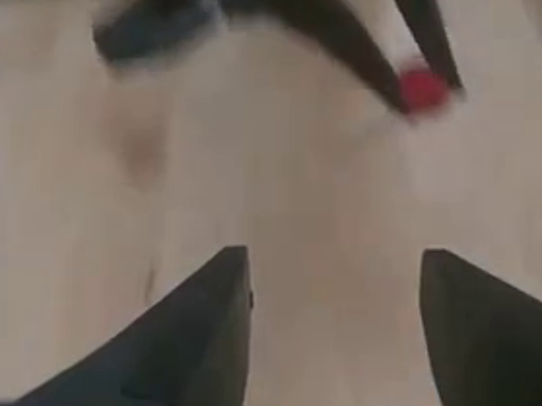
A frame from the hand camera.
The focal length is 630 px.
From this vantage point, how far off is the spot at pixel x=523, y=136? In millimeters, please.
361

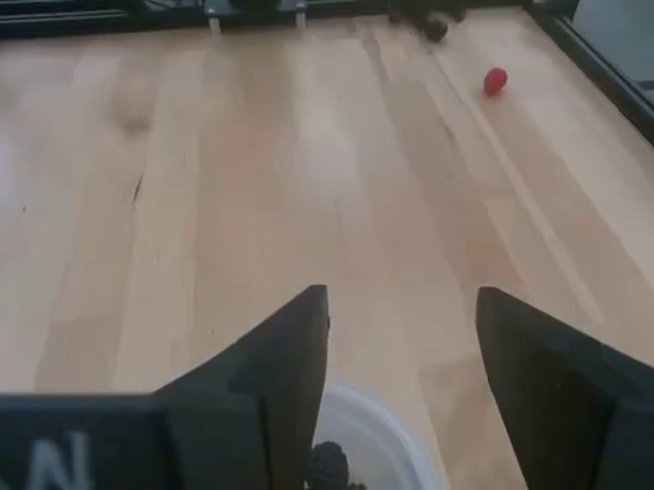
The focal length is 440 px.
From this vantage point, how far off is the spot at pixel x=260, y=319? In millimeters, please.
307

